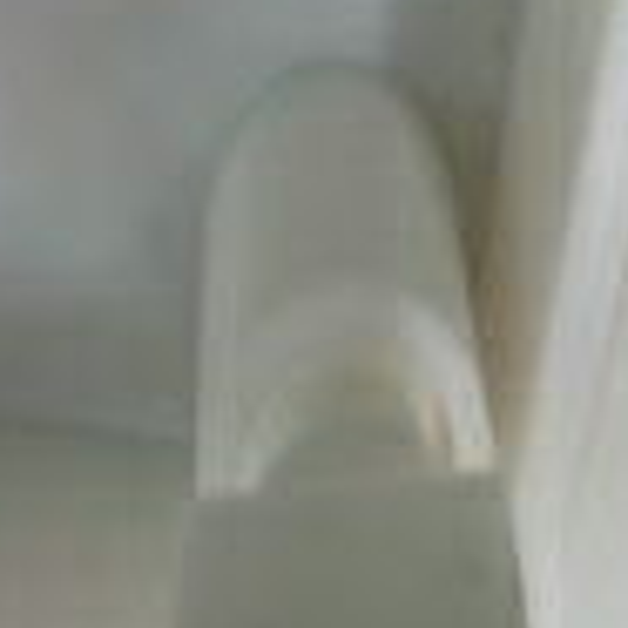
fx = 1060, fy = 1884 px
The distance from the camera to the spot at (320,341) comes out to 10.5 cm.
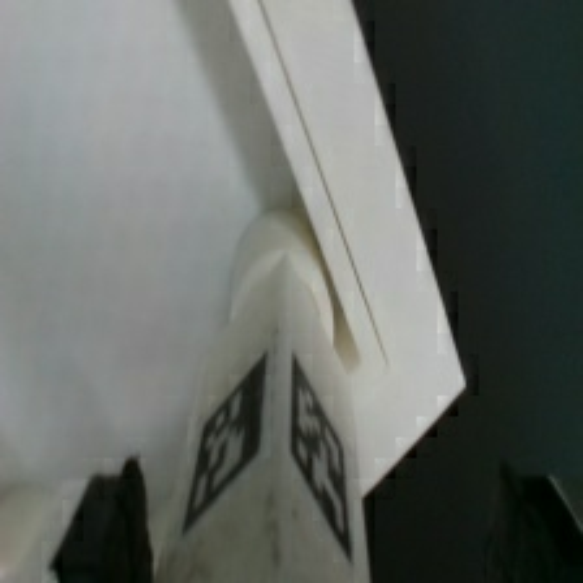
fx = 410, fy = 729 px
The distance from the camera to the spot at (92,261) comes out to 14.8 cm.
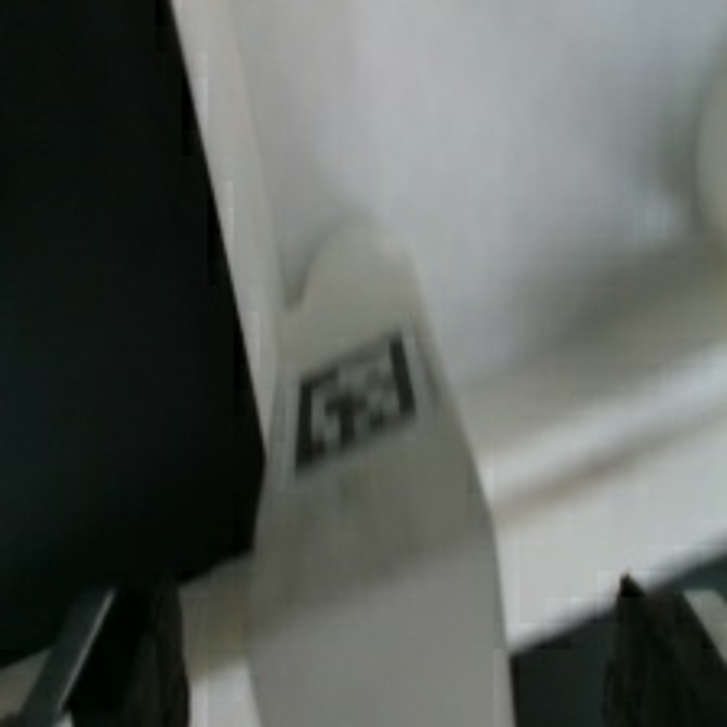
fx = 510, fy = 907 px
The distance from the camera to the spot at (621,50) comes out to 14.1 cm.
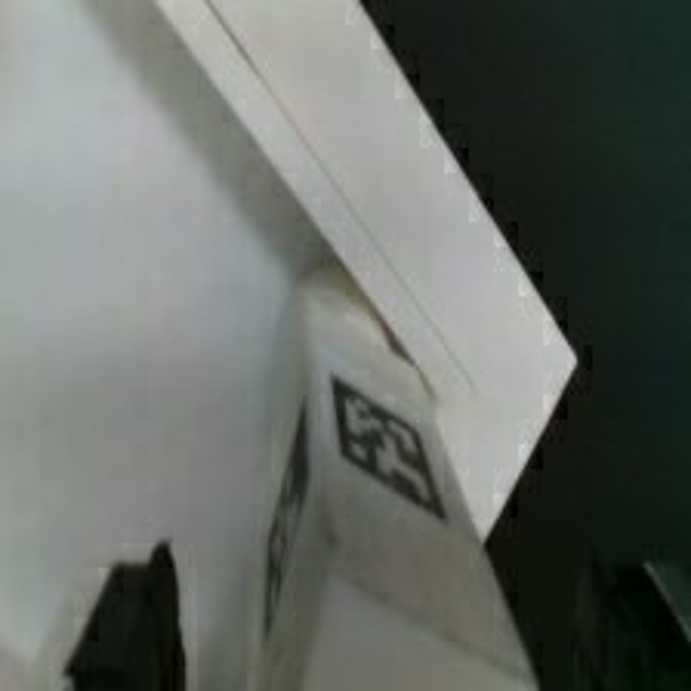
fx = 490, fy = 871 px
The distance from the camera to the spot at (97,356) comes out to 14.2 cm.
